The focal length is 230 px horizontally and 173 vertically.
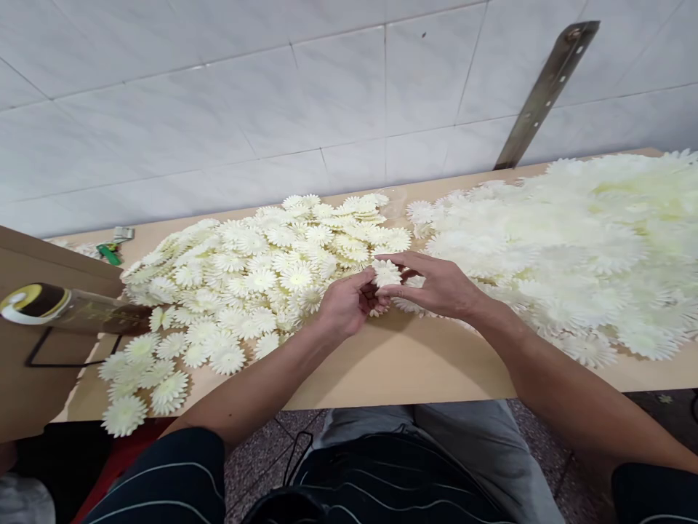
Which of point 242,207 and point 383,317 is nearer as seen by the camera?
point 383,317

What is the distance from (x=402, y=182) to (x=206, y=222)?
0.559 m

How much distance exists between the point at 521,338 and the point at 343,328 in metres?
0.203

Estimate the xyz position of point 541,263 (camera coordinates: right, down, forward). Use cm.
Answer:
(28.2, 0.3, 34.5)

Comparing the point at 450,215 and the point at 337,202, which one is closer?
the point at 450,215

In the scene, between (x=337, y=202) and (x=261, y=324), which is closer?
(x=261, y=324)

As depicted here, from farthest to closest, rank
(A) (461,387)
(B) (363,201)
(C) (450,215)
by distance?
(B) (363,201), (C) (450,215), (A) (461,387)

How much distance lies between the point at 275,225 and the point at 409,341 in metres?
0.363

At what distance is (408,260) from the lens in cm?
29.4

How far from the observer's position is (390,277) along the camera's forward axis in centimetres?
30.8

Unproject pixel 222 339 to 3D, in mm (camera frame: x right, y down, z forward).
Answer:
(-217, 177, 378)

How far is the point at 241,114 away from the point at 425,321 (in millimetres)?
617

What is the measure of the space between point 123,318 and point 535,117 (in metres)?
0.955

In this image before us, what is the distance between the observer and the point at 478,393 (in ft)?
1.009

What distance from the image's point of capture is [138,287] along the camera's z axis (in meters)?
0.469

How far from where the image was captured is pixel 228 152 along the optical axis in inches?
20.01

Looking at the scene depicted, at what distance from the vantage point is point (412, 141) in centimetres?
53.3

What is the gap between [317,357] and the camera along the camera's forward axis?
0.961ft

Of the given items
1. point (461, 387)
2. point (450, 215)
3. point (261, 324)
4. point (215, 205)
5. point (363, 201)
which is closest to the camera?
point (461, 387)

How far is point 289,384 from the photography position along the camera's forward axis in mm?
277

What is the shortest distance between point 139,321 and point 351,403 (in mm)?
422

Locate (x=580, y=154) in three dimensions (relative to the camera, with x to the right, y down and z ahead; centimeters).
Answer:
(59.1, -36.4, 61.0)

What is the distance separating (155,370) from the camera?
0.368m
